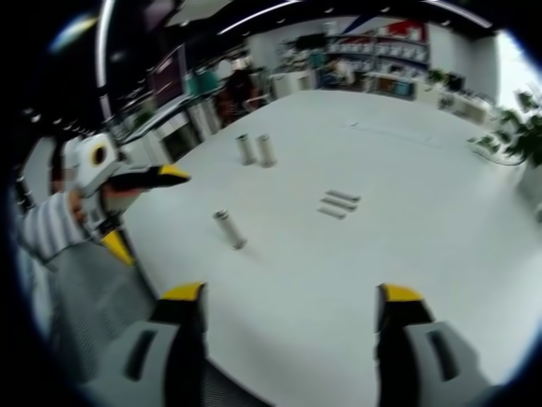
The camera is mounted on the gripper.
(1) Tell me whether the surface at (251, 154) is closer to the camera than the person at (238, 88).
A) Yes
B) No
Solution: A)
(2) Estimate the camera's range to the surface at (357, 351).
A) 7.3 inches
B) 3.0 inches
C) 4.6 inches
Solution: C)
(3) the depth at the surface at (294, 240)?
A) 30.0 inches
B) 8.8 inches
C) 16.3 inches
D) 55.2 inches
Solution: B)
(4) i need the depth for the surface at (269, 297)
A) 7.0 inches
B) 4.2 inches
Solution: A)
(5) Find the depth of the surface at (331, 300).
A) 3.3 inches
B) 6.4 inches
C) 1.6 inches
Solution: B)
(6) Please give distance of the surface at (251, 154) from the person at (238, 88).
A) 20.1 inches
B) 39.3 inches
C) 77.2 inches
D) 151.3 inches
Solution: C)
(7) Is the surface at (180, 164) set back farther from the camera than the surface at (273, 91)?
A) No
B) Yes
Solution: A)
